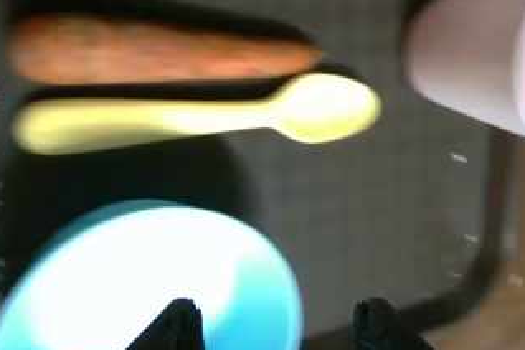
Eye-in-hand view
**Question:** Before I do anything, I need to know how wide the carrot at (73, 50) is. [cm] Format: JSON
**Answer:** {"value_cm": 2.2}

**Question:** Give me a length estimate for the carrot at (73, 50). [cm] Format: JSON
**Answer:** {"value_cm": 12.7}

**Question:** Work out how far the pale yellow spoon at (322, 109) is from the carrot at (73, 50). [cm] Format: JSON
**Answer:** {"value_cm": 11.8}

